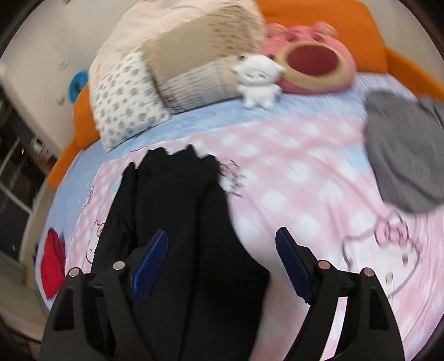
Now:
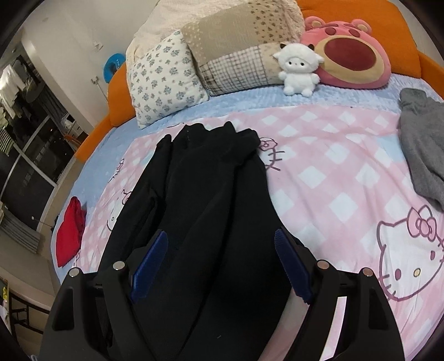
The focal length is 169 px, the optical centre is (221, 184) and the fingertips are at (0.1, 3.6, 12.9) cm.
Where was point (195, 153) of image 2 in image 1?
[159, 183]
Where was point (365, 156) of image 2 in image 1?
[327, 172]
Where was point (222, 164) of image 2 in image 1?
[185, 195]
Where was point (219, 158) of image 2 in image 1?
[182, 189]
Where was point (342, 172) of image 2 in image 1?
[304, 192]
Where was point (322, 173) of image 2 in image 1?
[284, 196]
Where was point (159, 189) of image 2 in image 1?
[129, 222]
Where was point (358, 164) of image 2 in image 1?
[321, 182]
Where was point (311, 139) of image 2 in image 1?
[272, 158]
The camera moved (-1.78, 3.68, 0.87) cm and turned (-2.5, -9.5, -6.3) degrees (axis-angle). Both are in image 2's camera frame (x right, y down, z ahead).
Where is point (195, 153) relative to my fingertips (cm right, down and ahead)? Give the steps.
Same point in image 1: (159, 183)
Lens distortion: small
Without the rotation = (159, 183) rotated by (2.5, 9.5, 6.3) degrees = (190, 171)
Parallax in y = 171 - 153 = 18 px
Pixels from centre = 171 - 184 = -13 px
Depth = (focal length * move down - pixels from centre * move ahead) / parallax = (169 * 3.68 - (-13) * 0.87) / 18 = (621.92 - (-11.31)) / 18 = 633.23 / 18 = 35.2 cm
Right of the camera: about -5.7 cm
Down from the camera: about -6.6 cm
Offset = (right, down, depth) - fingertips = (-5.7, -6.6, 35.2) - (0.1, 3.6, 12.9) = (-5.8, -10.2, 22.3) cm
Between the fingers? no
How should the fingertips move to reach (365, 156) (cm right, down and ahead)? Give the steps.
Same point in image 1: (327, 172)
Lens distortion: too large to triangulate
Estimated depth: about 19.8 cm
Right of the camera: about 23.1 cm
Down from the camera: about -4.6 cm
Offset = (right, down, depth) - fingertips = (23.1, -4.6, 19.8) - (0.1, 3.6, 12.9) = (23.0, -8.2, 6.9) cm
Between the fingers? no
